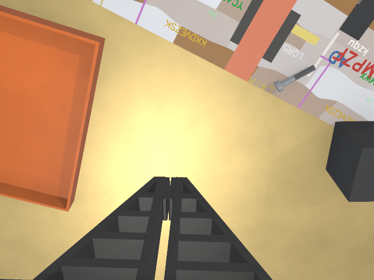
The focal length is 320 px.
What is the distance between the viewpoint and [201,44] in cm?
25.5

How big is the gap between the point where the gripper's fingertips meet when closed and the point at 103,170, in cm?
17.6

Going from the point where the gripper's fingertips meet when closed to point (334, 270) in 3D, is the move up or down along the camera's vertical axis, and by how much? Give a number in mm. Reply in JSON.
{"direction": "down", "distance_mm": 128}

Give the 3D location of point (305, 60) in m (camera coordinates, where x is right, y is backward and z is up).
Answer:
(0.096, -0.260, 0.065)

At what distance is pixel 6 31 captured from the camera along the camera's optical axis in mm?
249

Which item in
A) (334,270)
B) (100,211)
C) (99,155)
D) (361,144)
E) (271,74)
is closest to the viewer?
(361,144)

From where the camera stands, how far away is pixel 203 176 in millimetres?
312

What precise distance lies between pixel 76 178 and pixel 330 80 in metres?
0.25

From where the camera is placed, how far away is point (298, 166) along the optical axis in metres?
0.31

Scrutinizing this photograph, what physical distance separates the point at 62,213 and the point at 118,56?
0.18m

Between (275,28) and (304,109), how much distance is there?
76 mm

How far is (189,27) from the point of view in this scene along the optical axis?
0.818ft

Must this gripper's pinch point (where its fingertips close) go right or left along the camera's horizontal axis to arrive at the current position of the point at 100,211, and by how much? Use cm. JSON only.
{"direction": "left", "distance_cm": 8.3}

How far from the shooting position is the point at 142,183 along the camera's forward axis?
317mm

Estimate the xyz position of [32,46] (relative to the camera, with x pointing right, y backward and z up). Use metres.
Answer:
(-0.124, -0.255, 0.074)

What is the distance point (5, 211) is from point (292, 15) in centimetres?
33.3

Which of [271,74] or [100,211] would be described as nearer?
[271,74]

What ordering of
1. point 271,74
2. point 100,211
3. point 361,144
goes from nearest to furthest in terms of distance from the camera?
point 361,144, point 271,74, point 100,211

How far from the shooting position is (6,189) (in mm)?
308

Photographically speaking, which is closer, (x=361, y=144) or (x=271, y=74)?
(x=361, y=144)

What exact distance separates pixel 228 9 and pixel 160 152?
138mm

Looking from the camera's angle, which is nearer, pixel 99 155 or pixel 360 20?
pixel 360 20

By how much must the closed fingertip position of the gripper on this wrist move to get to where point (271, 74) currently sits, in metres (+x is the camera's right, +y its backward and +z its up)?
(0.078, -0.115, 0.077)

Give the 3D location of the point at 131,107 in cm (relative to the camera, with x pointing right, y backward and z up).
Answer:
(-4.9, -28.1, 2.8)

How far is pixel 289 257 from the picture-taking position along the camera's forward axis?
0.36 metres

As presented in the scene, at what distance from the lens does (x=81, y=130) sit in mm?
271

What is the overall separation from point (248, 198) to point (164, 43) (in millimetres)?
173
